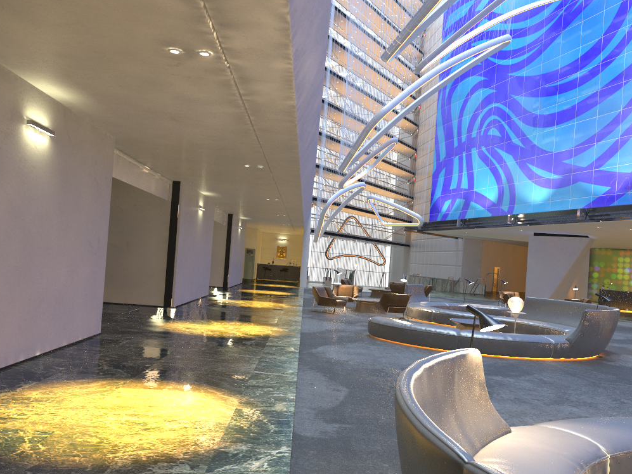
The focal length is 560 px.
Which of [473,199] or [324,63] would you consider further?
[473,199]

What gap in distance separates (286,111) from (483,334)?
576cm

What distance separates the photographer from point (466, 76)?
38.3 m

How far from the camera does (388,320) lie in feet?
38.1

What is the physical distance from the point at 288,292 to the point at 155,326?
14.8 metres

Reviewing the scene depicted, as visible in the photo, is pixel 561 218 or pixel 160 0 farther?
pixel 561 218

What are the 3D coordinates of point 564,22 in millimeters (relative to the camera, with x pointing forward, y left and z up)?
(29729, -12972, 11191)

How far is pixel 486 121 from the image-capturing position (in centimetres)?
3559

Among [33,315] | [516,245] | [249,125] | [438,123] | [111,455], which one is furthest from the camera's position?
[516,245]

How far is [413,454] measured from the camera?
79.7 inches

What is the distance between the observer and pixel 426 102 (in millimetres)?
58613

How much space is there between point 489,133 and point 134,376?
106ft

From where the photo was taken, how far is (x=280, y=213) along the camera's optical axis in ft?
78.5

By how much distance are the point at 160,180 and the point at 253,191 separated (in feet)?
9.93

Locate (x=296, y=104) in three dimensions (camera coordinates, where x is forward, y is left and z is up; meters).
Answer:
(7.08, 0.25, 1.65)

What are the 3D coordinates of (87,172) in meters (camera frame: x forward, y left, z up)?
(8.77, 3.56, 1.01)

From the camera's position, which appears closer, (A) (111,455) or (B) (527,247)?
(A) (111,455)

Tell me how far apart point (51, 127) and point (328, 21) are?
3.98 m

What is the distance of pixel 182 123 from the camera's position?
846cm

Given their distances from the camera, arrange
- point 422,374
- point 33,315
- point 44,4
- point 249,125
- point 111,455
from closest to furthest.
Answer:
point 422,374 → point 111,455 → point 44,4 → point 33,315 → point 249,125

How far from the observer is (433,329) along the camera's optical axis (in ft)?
35.1

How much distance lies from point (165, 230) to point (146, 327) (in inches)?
186

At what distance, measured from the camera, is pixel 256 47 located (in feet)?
17.1
